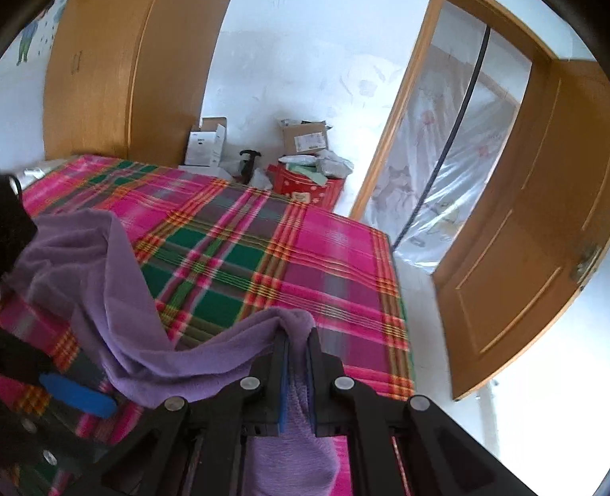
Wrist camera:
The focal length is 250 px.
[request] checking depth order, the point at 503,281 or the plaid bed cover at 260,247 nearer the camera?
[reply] plaid bed cover at 260,247
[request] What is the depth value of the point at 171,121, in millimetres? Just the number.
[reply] 914
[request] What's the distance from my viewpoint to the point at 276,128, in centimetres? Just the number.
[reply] 115.7
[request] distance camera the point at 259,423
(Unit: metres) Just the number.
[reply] 0.056
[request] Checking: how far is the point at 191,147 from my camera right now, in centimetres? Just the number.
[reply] 110.9
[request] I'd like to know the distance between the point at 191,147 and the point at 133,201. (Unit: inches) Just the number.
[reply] 39.1
